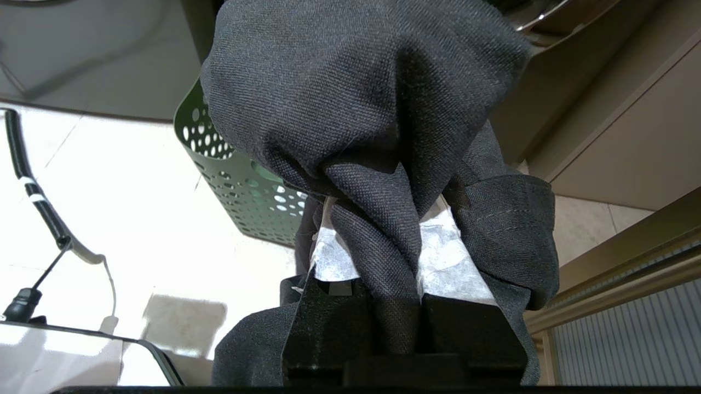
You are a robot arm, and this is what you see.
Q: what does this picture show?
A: a gripper holding dark grey cloth above a light tiled floor, with a green perforated basket behind it.
Q: I need the actual distance from the green laundry basket seen at (240,169) to the surface at (111,310), not the on-screen one. Measure in centimeters. Leave out the unit.
A: 40.8
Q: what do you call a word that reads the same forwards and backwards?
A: a palindrome
Q: Compute the depth of the green laundry basket seen at (240,169) in camera coordinates. Measure in centimeters. Leave out the unit.
A: 46.9
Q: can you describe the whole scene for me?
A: a black gripper is holding up a bunched piece of dark grey fabric, with some whitish material on its jaws. behind it there's a green basket with holes on a pale tiled floor. a black cable lies on the left, and there are brownish panels on the right.
